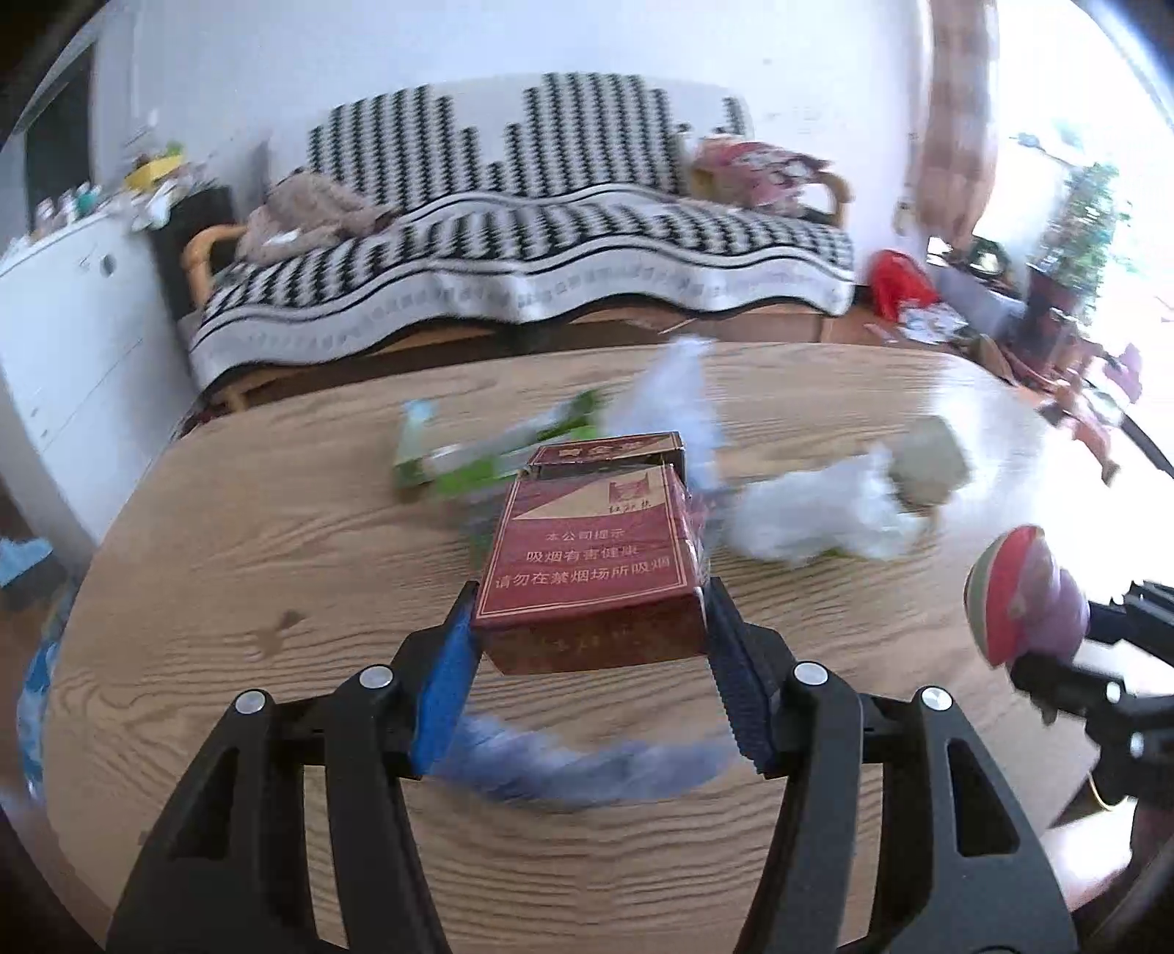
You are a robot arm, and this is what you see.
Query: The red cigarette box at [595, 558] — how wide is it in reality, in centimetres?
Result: Approximately 5.8 cm.
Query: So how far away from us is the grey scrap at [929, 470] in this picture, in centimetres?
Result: Approximately 26.0 cm.
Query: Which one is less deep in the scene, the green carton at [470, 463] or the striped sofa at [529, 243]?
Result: The green carton.
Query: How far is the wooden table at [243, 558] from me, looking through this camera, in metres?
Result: Approximately 0.254 m.
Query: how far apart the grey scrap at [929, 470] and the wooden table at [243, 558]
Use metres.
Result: Approximately 0.503 m.
